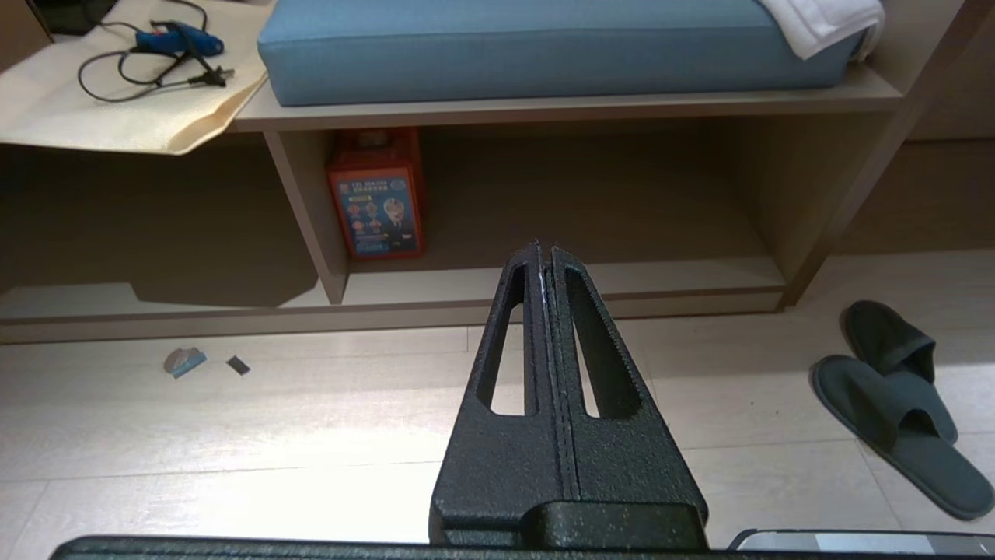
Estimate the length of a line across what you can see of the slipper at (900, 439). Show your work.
Physical size ≈ 9.2 cm
Opposite edges: (885, 458), (926, 410)
Size in the image = √((926 − 885)² + (458 − 410)²) = 63 px
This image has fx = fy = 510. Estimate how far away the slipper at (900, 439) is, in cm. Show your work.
Depth = focal length × physical size / size in the image = 510 × 9.2 / 63 = 74.5 cm
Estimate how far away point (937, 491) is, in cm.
71.9
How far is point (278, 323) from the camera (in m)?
0.906
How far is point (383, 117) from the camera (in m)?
0.632
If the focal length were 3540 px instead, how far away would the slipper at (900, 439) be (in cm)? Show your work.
Depth = focal length × physical size / size in the image = 3540 × 9.2 / 63 = 517.0 cm
